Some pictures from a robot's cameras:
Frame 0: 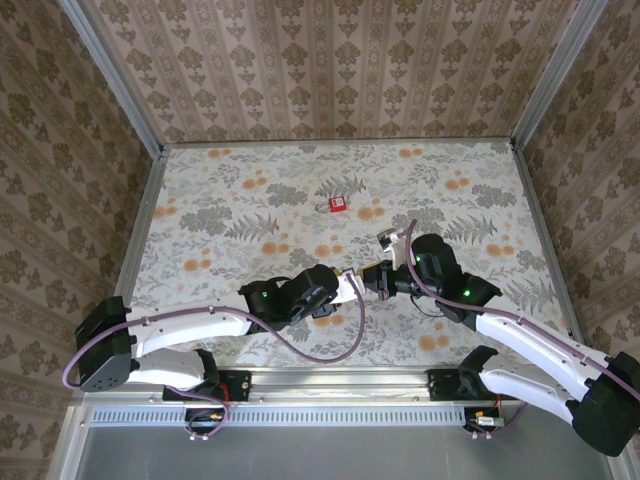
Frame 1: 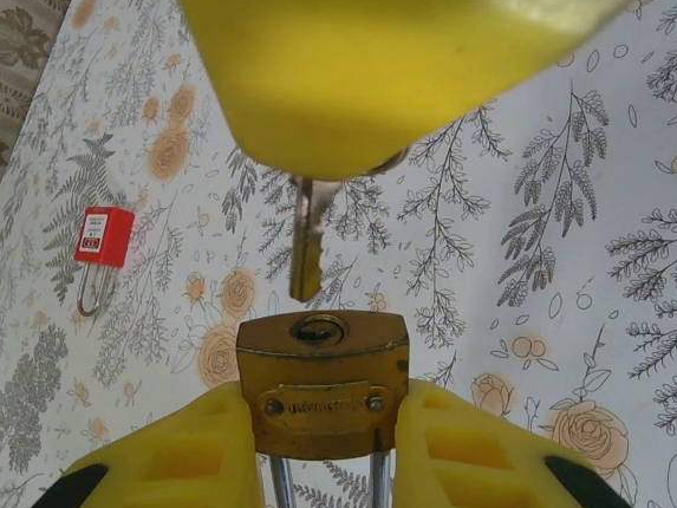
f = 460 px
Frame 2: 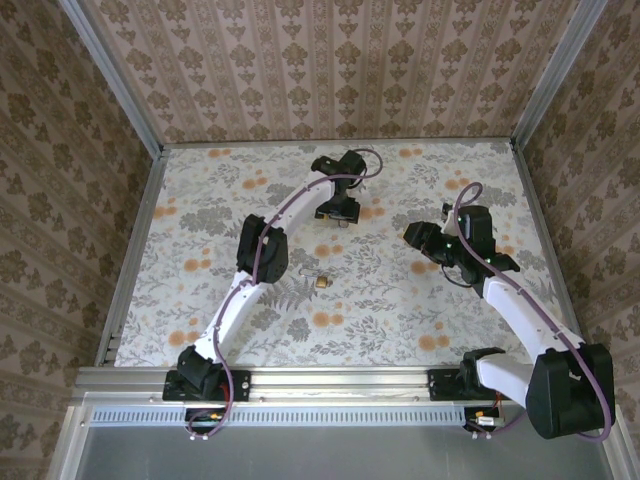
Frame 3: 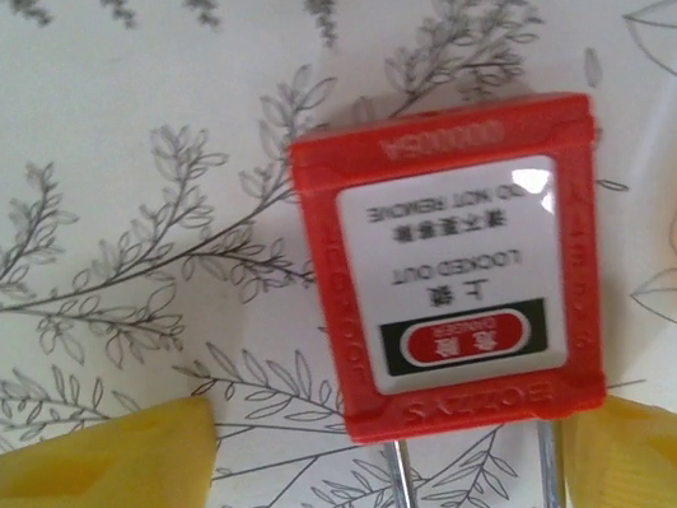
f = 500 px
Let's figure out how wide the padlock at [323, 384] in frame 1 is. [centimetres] 2.9 cm
